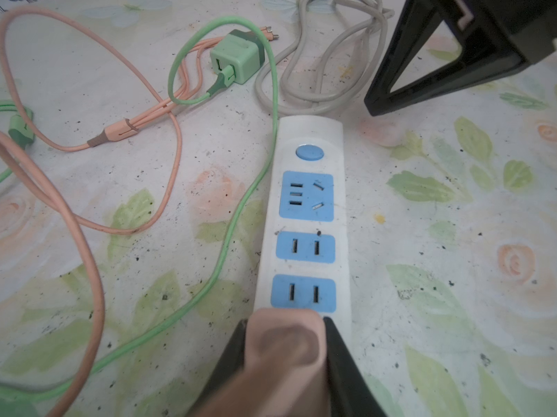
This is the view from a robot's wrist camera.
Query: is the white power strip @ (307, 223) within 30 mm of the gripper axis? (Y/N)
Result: Y.
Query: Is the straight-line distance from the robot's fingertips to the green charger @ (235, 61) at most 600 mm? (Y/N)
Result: Y.
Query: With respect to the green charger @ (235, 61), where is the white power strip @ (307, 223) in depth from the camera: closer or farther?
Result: Closer.
